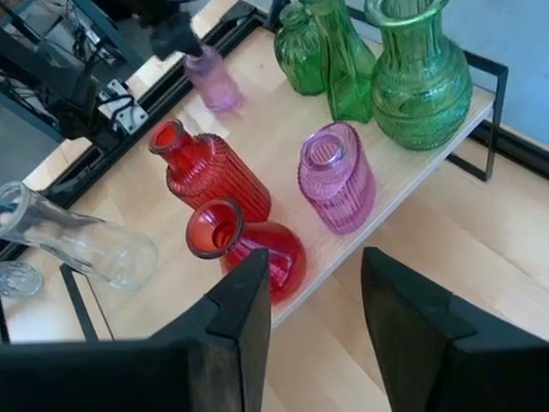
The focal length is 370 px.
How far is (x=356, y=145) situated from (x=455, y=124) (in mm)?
85

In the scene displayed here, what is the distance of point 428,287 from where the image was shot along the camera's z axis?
7.7 centimetres

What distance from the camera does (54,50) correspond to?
250.9 centimetres

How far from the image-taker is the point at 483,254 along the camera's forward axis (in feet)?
1.305

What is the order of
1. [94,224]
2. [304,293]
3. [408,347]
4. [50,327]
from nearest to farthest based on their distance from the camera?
[408,347]
[304,293]
[94,224]
[50,327]

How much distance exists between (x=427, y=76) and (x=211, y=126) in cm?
46.0

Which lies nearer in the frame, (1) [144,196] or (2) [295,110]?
(2) [295,110]

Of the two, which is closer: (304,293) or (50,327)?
(304,293)

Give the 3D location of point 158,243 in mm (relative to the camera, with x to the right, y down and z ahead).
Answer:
(-124, 40, 395)

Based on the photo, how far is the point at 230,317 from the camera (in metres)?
0.066

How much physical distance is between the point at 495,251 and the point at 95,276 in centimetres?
41.0

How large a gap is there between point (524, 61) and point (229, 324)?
5.649 ft

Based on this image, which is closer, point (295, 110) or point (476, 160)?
point (295, 110)

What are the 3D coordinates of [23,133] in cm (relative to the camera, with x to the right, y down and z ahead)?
(-165.2, -47.8, 241.7)

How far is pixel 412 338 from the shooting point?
0.071 metres

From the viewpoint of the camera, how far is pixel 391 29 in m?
0.221

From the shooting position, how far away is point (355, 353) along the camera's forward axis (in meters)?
0.409

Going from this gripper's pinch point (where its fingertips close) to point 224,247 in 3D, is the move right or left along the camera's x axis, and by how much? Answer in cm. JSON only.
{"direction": "left", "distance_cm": 4.2}

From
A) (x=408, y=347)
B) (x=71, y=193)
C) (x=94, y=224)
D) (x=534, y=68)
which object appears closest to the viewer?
(x=408, y=347)

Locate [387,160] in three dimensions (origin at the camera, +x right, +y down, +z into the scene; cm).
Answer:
(10.0, -4.0, 32.7)

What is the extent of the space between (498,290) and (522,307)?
0.025m

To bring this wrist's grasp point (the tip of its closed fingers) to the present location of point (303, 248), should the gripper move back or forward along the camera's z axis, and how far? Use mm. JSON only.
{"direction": "forward", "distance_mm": 193}

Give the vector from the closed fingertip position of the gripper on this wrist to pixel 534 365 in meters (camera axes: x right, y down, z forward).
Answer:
(0.019, 0.000, -0.068)

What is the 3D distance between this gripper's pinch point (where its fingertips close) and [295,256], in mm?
182

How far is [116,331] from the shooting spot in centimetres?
36.5

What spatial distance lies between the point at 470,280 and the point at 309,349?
193 millimetres

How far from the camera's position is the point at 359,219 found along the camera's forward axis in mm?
302
